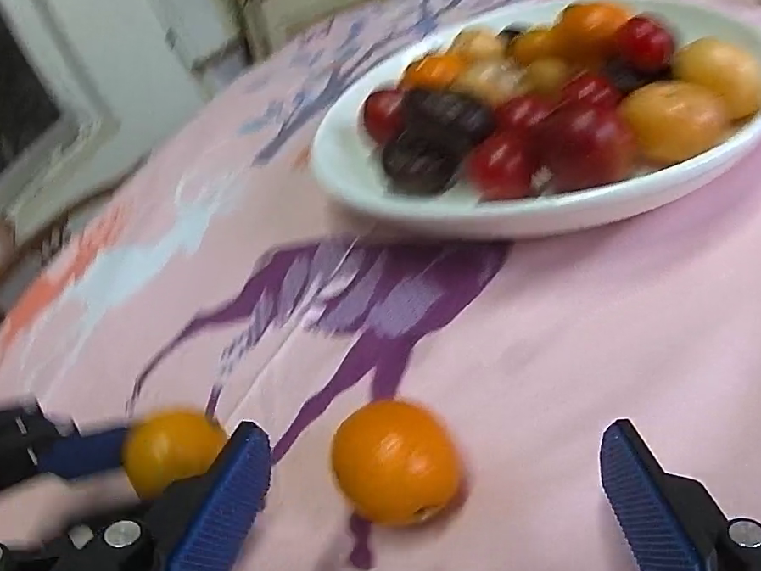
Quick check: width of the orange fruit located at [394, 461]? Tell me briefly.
Just about 33 mm.

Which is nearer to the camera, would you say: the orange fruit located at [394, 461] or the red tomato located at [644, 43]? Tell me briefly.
The closer one is the orange fruit.

